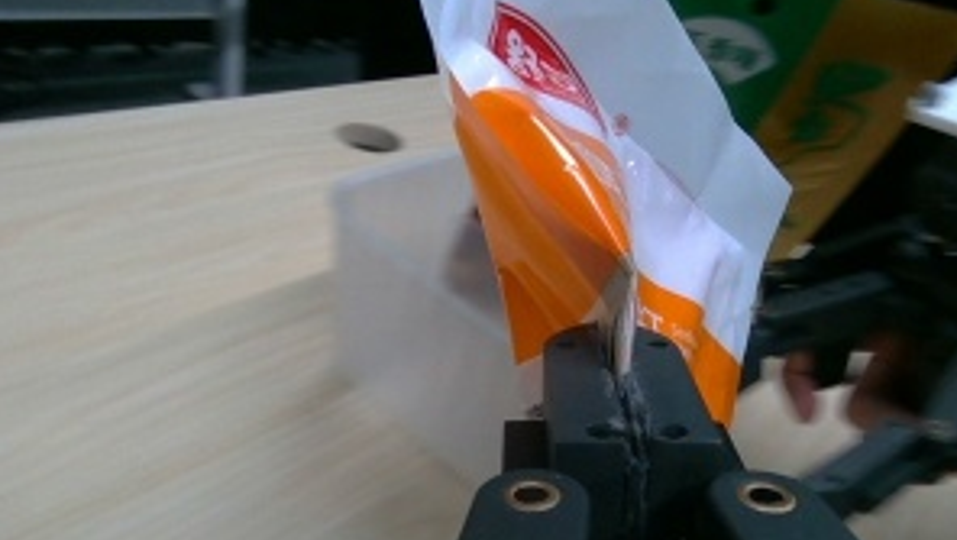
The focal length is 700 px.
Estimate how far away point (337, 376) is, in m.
0.33
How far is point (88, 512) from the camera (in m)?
0.25
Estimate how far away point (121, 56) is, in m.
1.86
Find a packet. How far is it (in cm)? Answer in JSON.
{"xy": [602, 234], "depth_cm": 11.5}
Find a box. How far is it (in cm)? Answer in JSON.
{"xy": [421, 350], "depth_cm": 27.6}
